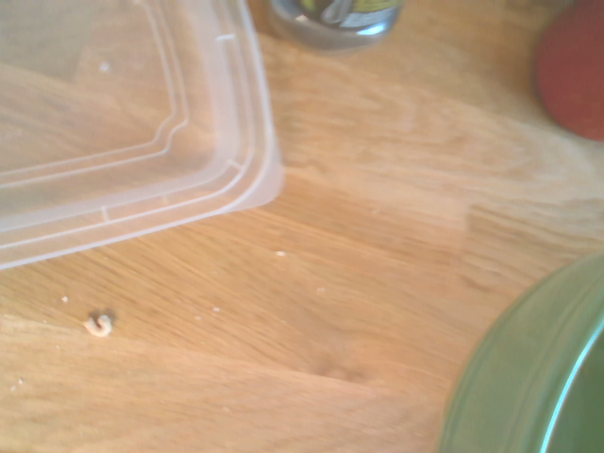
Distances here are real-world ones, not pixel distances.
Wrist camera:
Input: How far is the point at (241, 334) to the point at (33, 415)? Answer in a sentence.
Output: The point at (241, 334) and the point at (33, 415) sit about 86 mm from each other.
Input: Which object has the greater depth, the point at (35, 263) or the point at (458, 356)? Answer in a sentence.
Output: Ranking the point at (35, 263) and the point at (458, 356) by depth, the farther comes out as the point at (458, 356).
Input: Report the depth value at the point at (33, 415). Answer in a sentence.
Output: As far as I can tell, the point at (33, 415) is 225 mm from the camera.
